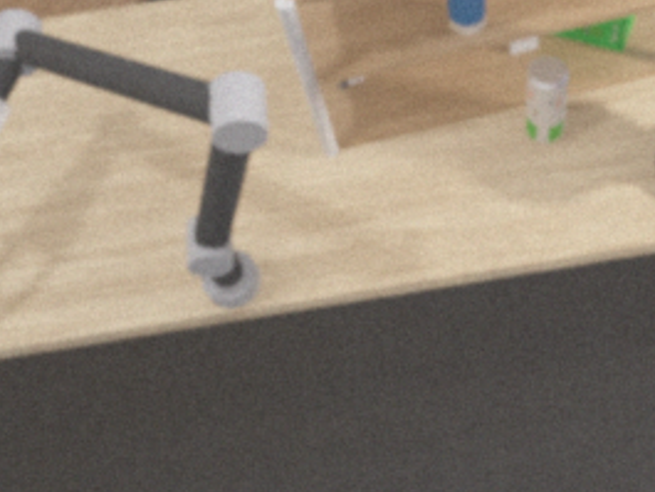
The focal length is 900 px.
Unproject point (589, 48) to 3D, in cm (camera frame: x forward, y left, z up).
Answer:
(125.3, -38.2, 28.9)

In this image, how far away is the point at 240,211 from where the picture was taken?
124.5cm

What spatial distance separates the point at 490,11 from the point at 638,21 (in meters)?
0.285

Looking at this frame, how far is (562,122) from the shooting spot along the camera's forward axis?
117.3 cm

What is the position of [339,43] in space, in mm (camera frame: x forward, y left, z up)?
(1142, -17, 262)

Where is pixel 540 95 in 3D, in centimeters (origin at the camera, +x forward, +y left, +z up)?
(110.9, -27.1, 19.3)

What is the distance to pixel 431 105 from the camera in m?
1.255

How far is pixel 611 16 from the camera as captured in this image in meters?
1.095

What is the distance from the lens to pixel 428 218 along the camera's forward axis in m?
1.189

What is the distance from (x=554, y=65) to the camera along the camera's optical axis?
110.3 centimetres

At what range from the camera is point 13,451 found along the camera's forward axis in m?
2.015

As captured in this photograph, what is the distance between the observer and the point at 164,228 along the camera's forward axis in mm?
1253

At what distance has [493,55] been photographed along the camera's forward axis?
1.276 meters
